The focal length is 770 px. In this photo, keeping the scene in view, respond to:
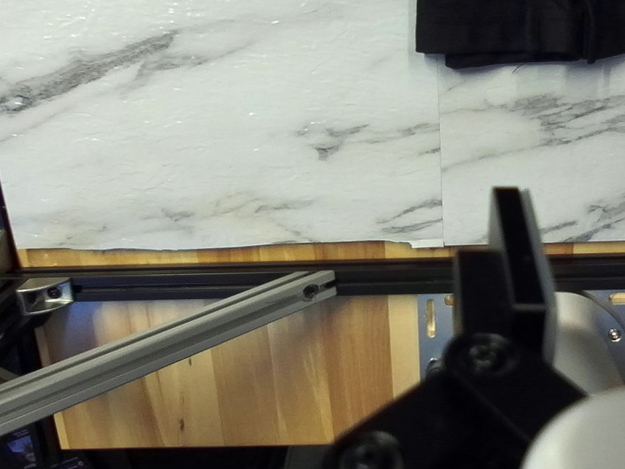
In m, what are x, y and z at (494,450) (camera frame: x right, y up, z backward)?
(0.024, -0.029, -0.101)

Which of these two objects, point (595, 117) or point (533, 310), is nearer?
point (533, 310)

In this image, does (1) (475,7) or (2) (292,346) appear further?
(2) (292,346)

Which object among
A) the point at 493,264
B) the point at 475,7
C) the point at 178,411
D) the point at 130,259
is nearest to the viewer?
the point at 493,264

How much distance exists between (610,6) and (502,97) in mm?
87

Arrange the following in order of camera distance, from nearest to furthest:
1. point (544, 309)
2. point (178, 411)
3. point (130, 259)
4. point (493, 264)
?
point (544, 309) < point (493, 264) < point (130, 259) < point (178, 411)

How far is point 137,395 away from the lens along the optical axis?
62.7cm

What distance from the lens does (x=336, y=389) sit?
59.8cm

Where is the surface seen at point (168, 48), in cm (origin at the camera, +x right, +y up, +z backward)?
(-9.2, 12.2, -51.4)

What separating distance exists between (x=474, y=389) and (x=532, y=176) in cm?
43.1

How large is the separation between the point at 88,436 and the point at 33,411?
204mm

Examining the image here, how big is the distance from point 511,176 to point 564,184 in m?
0.036

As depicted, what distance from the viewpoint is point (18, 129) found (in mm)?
552

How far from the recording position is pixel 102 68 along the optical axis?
1.728 feet

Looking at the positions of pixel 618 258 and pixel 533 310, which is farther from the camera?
pixel 618 258

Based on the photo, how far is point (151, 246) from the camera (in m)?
0.571

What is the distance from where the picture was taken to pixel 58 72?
53.2 centimetres

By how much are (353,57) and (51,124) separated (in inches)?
8.32

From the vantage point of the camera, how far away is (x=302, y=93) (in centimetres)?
51.1

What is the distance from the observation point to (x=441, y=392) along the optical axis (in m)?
0.105

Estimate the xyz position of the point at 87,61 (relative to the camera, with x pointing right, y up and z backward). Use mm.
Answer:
(-145, 114, -526)

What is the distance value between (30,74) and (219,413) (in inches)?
11.24

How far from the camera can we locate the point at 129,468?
2.974 feet
